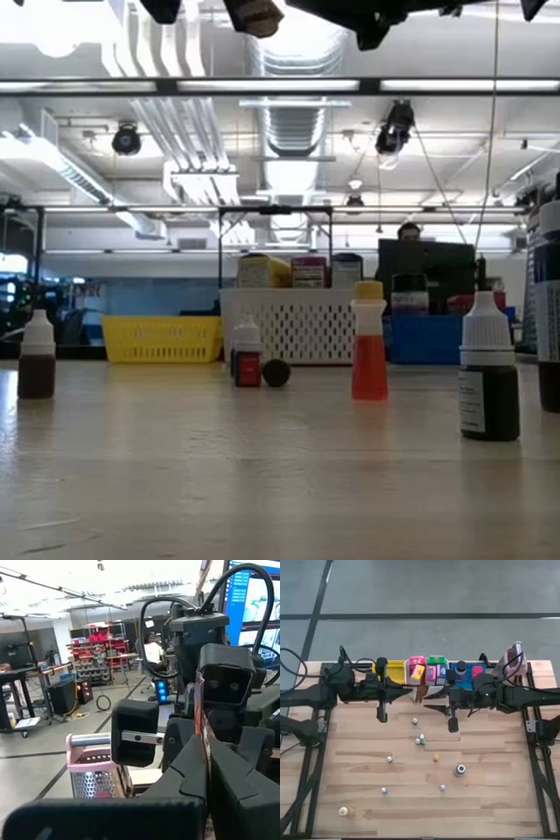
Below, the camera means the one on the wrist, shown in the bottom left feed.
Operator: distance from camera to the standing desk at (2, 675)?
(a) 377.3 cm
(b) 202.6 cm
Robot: a
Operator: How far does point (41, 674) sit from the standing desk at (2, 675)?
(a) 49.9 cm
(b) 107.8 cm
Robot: a
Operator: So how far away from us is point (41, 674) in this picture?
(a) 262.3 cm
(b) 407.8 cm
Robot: b
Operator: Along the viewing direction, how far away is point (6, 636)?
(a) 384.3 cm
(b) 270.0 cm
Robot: a
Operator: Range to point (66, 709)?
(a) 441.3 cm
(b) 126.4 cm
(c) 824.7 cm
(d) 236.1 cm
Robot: a
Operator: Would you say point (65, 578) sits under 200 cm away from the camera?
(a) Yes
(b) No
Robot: b
